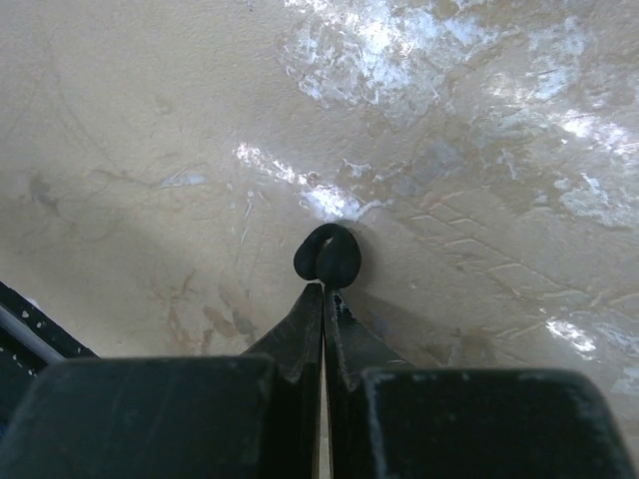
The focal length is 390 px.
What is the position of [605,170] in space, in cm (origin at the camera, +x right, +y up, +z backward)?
(8.2, 2.2, -11.4)

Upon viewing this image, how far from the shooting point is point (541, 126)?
117 millimetres

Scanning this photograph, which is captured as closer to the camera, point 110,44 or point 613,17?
point 613,17

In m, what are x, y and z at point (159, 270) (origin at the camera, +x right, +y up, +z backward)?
(-0.079, -0.012, -0.185)

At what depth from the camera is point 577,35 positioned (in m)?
0.11

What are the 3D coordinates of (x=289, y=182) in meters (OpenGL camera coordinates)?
(-0.015, 0.024, -0.151)

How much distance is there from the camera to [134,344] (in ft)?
0.67

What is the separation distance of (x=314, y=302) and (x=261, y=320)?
5.8cm

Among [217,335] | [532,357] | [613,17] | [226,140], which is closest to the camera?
[613,17]

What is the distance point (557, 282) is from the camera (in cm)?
12.5

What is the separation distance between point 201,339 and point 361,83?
0.437ft

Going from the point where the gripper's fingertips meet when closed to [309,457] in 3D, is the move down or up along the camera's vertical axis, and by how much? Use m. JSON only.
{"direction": "down", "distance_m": 0.021}

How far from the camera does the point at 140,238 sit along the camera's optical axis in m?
0.18

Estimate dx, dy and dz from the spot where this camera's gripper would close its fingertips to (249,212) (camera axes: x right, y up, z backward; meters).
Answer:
(-0.031, 0.032, -0.011)

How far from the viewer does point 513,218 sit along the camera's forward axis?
0.412 ft

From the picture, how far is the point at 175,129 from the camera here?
0.540 ft

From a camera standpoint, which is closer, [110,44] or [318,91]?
[318,91]

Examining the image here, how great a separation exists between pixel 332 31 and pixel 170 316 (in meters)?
0.14

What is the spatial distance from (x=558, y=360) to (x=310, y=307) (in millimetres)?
86

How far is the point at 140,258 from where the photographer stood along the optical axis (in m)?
0.19

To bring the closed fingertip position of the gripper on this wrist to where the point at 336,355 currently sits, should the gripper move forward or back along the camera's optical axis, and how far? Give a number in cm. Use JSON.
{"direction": "back", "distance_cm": 6.9}

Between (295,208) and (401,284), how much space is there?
0.164ft

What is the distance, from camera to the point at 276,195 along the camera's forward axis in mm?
154

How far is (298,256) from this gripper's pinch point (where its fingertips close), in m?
0.02

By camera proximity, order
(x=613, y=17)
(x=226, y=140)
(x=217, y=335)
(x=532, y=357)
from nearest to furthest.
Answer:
(x=613, y=17)
(x=532, y=357)
(x=226, y=140)
(x=217, y=335)

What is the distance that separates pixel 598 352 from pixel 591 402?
11.6 centimetres

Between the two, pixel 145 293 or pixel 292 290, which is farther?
pixel 145 293
